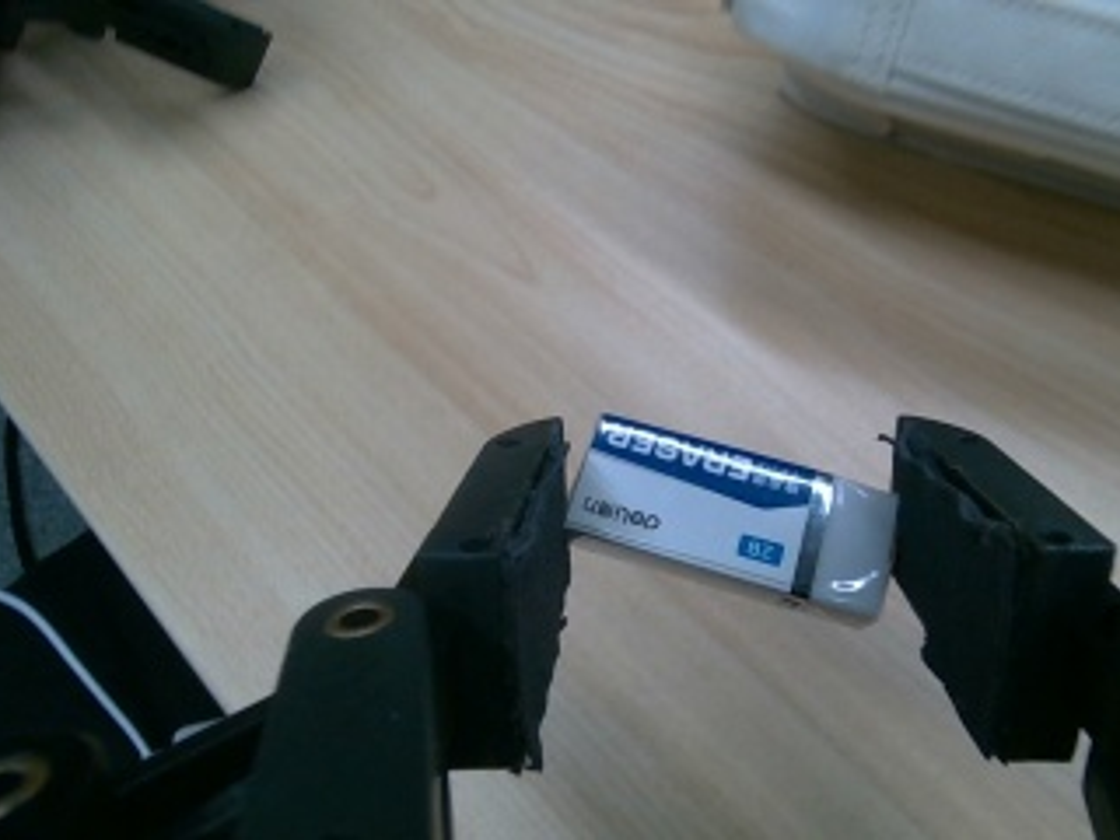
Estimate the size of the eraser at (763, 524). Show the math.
True size ≈ 4.0 cm
Edges: (582, 469), (890, 563)
Size in the image = √((890 - 582)² + (563 - 469)²) = 322 px
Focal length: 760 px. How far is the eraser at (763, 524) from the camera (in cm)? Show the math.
Depth = focal length × true size / size in the image = 760 × 4.0 / 322 = 9.4 cm
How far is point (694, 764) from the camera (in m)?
0.154
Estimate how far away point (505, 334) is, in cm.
20.9
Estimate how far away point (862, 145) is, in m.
0.243
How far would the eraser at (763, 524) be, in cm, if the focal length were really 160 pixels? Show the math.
Depth = focal length × true size / size in the image = 160 × 4.0 / 322 = 2.0 cm
